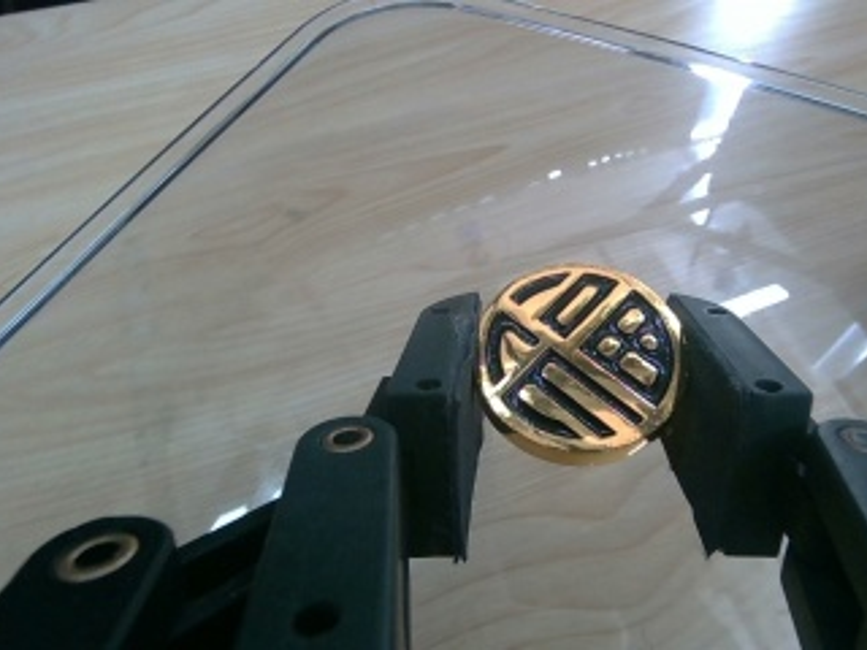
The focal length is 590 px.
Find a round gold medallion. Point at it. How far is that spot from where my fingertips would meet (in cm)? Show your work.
Where the fingertips would meet: at (567, 364), depth ≈ 11.4 cm
Round gold medallion: at (578, 334), depth ≈ 9.5 cm
Forward = object depth - fingertip depth = 9.5 - 11.4 = -1.9 cm
Right of the fingertips ≈ 0.0 cm
Down from the fingertips ≈ -0.6 cm
Distance = √(forward² + right² + down²) = √((-1.9)² + 0.0² + (-0.6)²) = 2.0 cm
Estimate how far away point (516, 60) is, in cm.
29.7
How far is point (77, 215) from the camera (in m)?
0.23
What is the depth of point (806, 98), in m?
0.28
